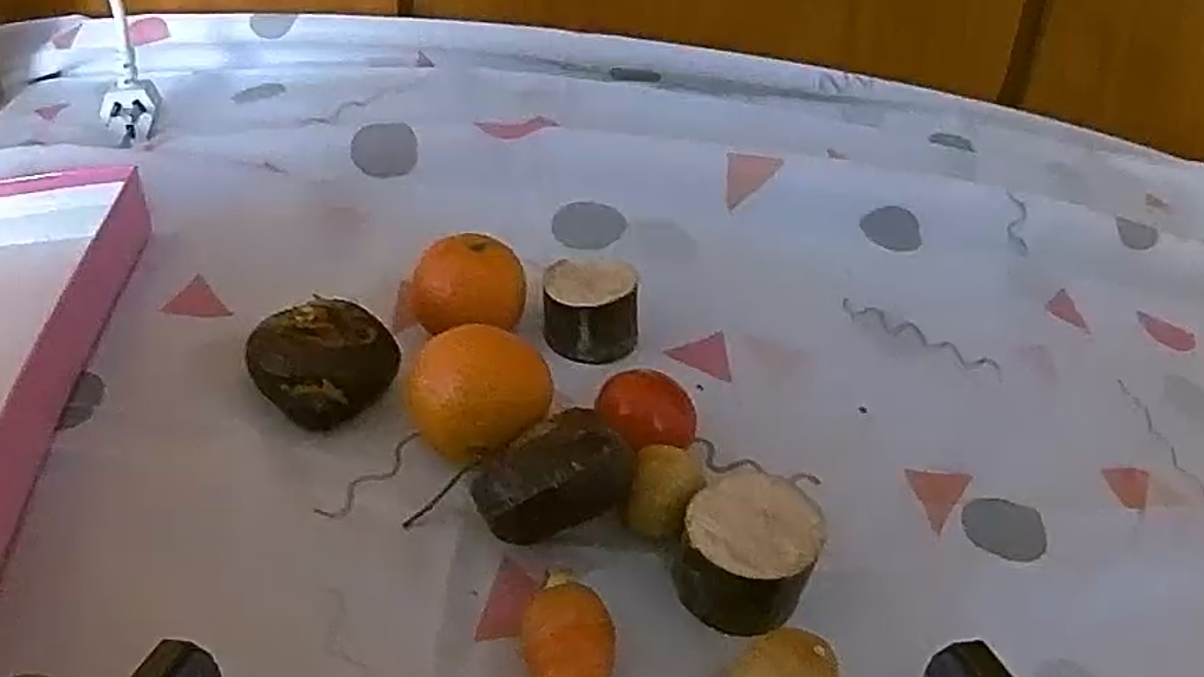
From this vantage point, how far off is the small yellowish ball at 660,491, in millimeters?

217 millimeters.

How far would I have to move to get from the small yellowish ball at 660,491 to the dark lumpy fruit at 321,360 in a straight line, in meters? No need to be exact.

0.11 meters.

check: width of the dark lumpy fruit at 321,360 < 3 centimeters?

No.

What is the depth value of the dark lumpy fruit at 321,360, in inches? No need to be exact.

10 inches.

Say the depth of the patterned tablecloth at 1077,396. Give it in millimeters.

296 millimeters.

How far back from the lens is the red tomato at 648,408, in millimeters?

245 millimeters.

